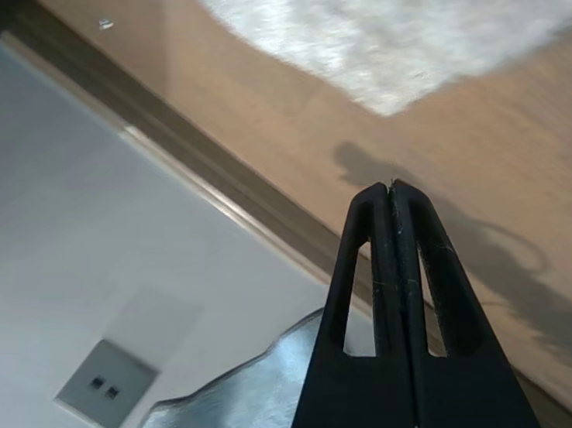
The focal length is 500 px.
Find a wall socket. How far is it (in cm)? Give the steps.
Location: (104, 389)
Endpoints: (80, 366), (134, 406)
Size in the image = sqrt((134 - 80)**2 + (406 - 366)**2) = 67 px
True size ~ 8.6 cm
Depth = focal length * true size / size in the image = 500 * 8.6 / 67 = 64.2 cm
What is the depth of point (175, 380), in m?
0.673
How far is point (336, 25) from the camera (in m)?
0.276
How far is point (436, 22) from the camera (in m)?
0.225
